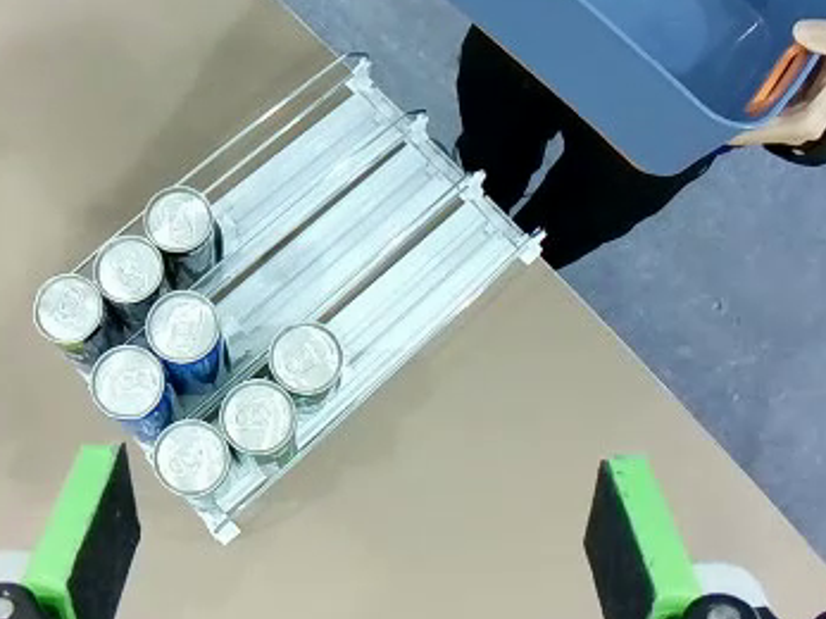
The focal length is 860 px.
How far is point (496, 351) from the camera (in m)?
0.737
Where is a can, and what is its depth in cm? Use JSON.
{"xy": [129, 389], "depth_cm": 56.3}
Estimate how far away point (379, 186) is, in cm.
77.6
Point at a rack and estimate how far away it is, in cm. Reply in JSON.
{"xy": [358, 234], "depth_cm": 75.9}
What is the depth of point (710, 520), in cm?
69.6
